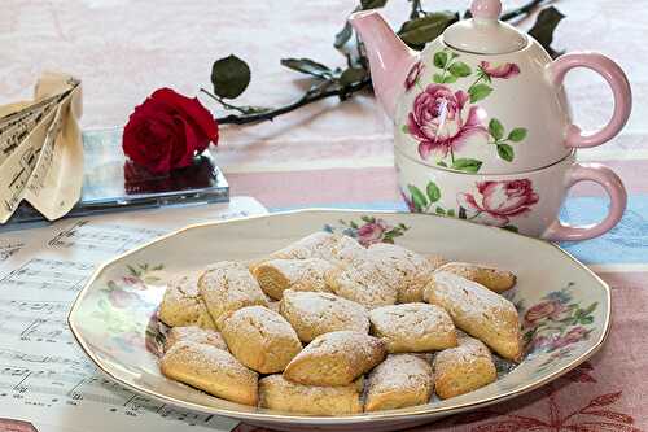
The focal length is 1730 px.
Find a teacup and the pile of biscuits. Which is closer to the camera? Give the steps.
Teacup: pixel (512, 197), depth ~ 120.3 cm
Pile of biscuits: pixel (338, 328), depth ~ 104.5 cm
Depths: 104.5 < 120.3
Answer: pile of biscuits
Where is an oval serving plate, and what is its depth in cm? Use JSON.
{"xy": [535, 296], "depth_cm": 112.5}
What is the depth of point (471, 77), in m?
1.191
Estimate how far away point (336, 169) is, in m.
1.408
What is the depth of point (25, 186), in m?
1.321
